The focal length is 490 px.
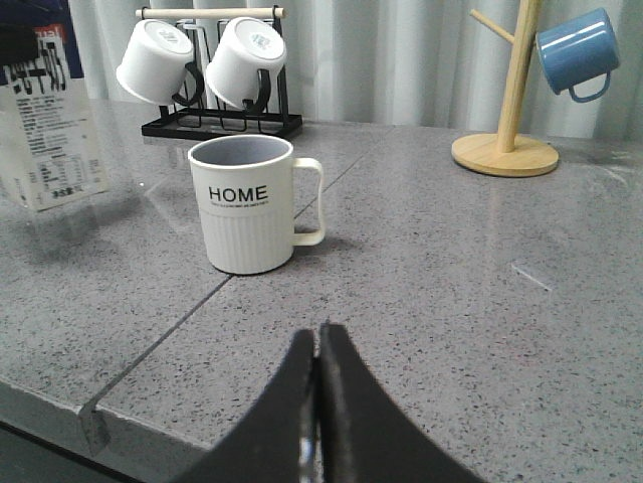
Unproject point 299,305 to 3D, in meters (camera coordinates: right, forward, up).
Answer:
(-0.014, 0.369, -0.056)

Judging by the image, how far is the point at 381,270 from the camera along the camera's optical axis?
1.339 ft

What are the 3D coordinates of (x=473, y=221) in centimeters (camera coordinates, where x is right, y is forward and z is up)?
(15.0, 48.0, 0.8)

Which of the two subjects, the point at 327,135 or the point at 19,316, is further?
the point at 327,135

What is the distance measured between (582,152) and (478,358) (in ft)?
1.457

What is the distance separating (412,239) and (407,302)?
0.097m

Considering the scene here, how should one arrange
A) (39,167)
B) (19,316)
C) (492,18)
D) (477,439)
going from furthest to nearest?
1. (492,18)
2. (39,167)
3. (19,316)
4. (477,439)

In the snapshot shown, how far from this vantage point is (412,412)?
0.912 ft

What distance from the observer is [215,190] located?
1.207 ft

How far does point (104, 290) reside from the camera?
0.396 m

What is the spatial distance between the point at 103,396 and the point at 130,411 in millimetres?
22

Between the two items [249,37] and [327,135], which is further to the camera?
[327,135]

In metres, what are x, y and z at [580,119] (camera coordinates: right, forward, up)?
(0.374, 0.714, 0.158)

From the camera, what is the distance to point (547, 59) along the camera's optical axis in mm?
526

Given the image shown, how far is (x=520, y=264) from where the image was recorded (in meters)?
0.411

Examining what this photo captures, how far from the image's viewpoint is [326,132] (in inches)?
29.96

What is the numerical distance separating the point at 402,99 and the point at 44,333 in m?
0.611

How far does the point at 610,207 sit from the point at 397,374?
1.087 feet

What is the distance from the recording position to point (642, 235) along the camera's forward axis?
1.456 ft

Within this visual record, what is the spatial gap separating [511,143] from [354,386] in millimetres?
590

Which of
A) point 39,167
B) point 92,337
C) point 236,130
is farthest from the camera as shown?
point 236,130

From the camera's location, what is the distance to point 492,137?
2.184 feet

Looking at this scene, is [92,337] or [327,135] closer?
[92,337]
